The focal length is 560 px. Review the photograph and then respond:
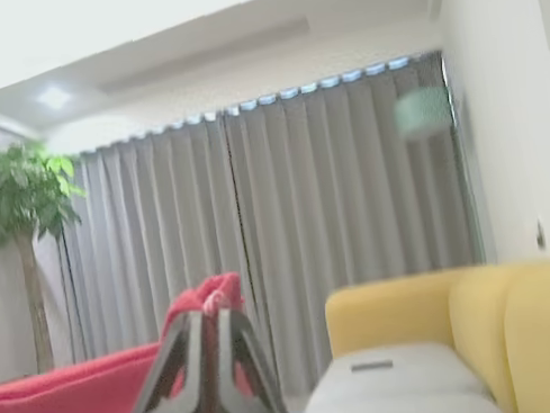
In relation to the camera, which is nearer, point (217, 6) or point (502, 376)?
point (502, 376)

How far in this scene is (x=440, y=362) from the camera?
209.5 centimetres

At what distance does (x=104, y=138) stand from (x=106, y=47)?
40.65 inches

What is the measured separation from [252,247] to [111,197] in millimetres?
1203

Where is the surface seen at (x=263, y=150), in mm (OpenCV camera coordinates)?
(-89, -392, 4069)

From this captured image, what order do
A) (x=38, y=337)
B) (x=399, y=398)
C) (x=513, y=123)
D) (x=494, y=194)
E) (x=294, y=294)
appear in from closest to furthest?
(x=399, y=398)
(x=513, y=123)
(x=494, y=194)
(x=38, y=337)
(x=294, y=294)

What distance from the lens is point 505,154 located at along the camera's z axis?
265.9 centimetres

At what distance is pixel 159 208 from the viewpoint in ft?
13.672

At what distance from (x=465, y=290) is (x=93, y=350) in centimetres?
286.2

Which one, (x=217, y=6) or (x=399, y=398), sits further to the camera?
(x=217, y=6)

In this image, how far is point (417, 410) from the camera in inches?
54.75

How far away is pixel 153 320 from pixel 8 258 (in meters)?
1.116

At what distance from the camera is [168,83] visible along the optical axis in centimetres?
422.9

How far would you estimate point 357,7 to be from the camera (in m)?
3.741

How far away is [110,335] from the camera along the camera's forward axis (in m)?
4.114

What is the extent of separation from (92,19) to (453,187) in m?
2.433

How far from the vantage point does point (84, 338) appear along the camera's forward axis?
416.5 centimetres

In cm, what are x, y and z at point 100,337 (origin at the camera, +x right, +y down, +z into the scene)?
(-136.0, 101.3, 413.3)

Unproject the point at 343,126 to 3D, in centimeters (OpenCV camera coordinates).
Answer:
(45.5, -53.2, 398.8)

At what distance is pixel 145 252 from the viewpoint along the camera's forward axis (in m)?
4.145

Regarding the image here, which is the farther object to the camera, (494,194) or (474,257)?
(474,257)

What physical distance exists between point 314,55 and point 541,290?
310.4cm

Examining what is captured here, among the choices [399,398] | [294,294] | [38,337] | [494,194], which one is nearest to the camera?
[399,398]
